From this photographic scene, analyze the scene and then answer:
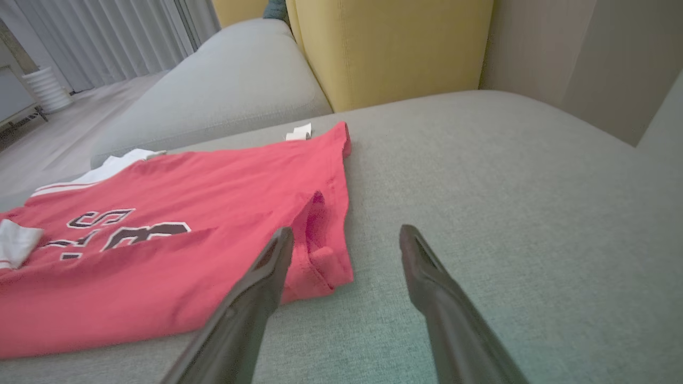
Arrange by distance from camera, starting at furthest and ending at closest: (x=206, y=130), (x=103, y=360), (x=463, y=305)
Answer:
(x=206, y=130)
(x=103, y=360)
(x=463, y=305)

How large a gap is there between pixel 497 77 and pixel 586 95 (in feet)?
0.538

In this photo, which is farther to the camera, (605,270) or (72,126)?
(72,126)

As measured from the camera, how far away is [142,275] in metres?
0.192

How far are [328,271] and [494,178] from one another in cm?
18.0

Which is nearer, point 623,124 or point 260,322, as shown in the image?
point 260,322

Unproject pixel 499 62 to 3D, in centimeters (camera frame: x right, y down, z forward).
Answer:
(31.3, -29.9, 50.9)

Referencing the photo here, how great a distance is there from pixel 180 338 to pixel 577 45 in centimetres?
59.1

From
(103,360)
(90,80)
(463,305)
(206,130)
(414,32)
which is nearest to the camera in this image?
(463,305)

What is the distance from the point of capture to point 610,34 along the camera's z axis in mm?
353

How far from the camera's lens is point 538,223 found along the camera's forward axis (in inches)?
7.73

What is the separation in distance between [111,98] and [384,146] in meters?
3.237

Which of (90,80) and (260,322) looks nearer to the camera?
(260,322)

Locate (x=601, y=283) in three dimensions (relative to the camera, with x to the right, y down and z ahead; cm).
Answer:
(16.4, 4.5, 15.9)

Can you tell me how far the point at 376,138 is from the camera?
1.035 feet

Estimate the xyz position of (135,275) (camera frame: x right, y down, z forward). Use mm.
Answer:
(-154, 47, 192)

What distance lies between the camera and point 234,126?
1.822 feet

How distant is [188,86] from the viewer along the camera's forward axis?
2.285ft

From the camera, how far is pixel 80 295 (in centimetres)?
18.7

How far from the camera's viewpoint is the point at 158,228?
9.11 inches

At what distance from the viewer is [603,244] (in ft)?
0.584

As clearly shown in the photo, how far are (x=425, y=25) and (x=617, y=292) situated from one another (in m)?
0.482

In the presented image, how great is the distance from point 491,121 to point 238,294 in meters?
0.356
